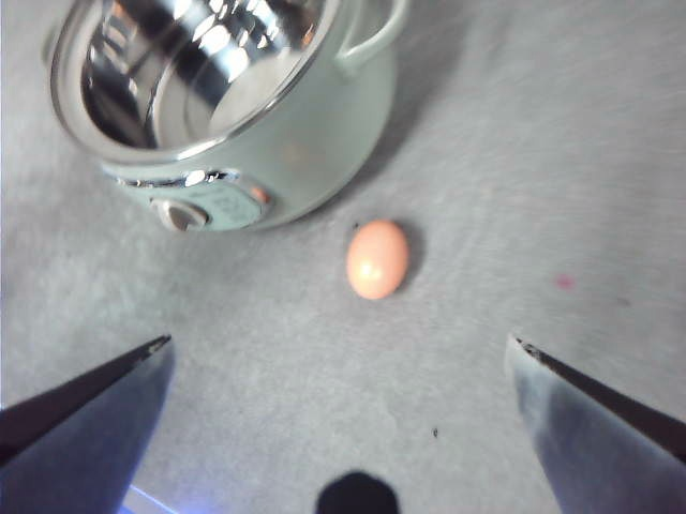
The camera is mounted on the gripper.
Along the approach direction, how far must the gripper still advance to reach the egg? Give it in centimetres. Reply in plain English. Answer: Close to 20 centimetres.
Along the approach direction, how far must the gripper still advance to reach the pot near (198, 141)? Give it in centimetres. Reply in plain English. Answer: Close to 18 centimetres.
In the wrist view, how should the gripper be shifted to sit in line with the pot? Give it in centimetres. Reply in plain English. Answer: The move is 9 centimetres left and 3 centimetres up.
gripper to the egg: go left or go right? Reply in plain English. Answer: The egg? right.
